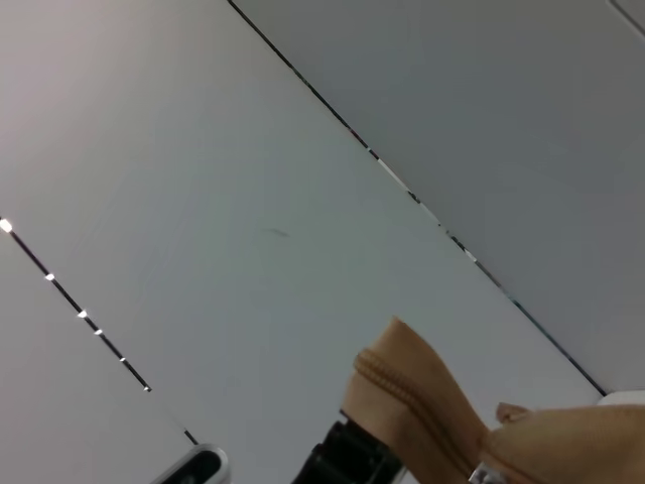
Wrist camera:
Quick sanity check: the surface at (x=149, y=75) more than 160 cm out from the camera? Yes or no?
no
Depth reading at the surface at (x=183, y=69)? Answer in a sentence.
The surface at (x=183, y=69) is at a depth of 78.8 cm.
depth from camera for the surface at (x=383, y=37)
Answer in a sentence.
The distance between the lens and the surface at (x=383, y=37) is 61.8 cm.
